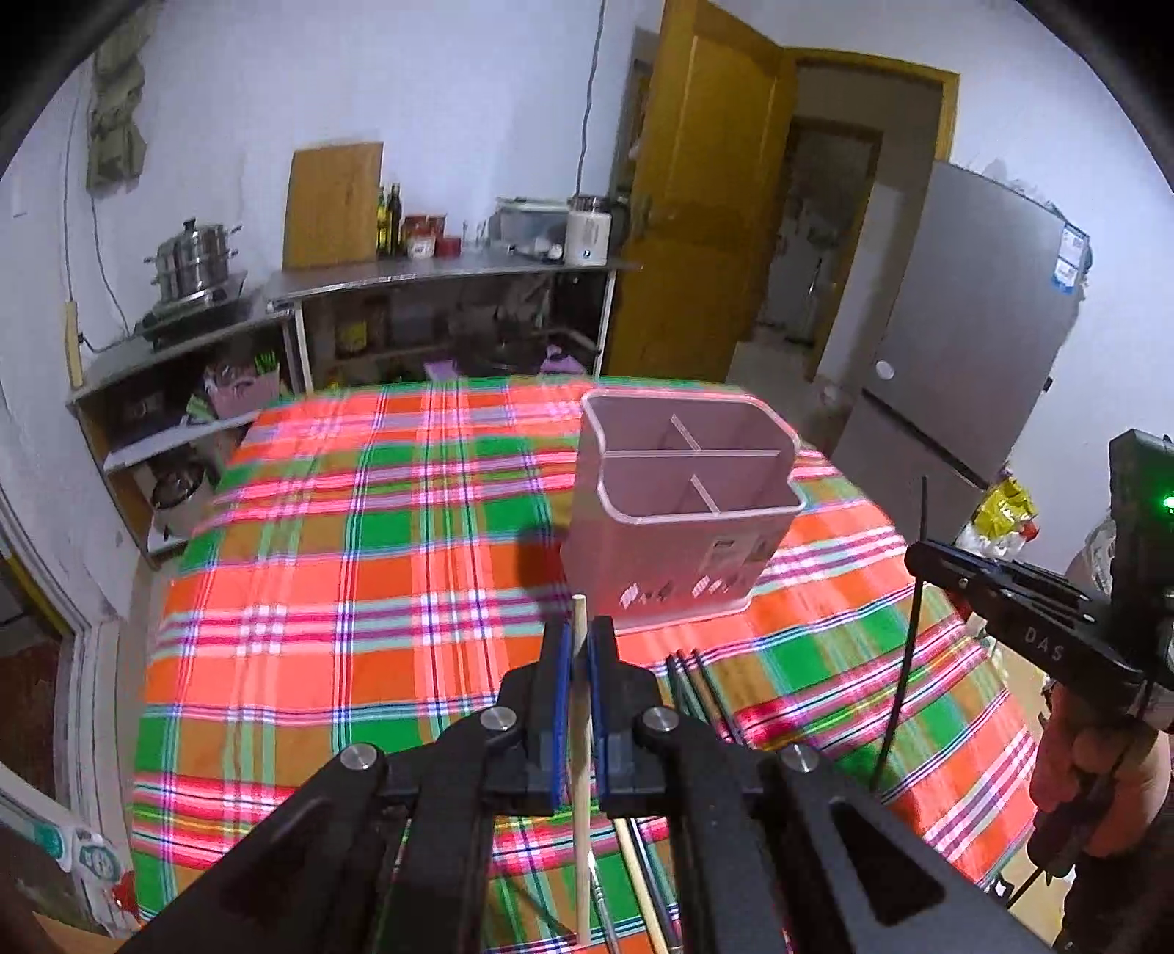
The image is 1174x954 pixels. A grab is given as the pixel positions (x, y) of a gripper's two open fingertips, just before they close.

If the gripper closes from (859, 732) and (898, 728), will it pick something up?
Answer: Yes

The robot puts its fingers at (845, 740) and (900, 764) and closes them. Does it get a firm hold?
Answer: No

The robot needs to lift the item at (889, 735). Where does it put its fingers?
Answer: [[844, 713], [916, 760]]

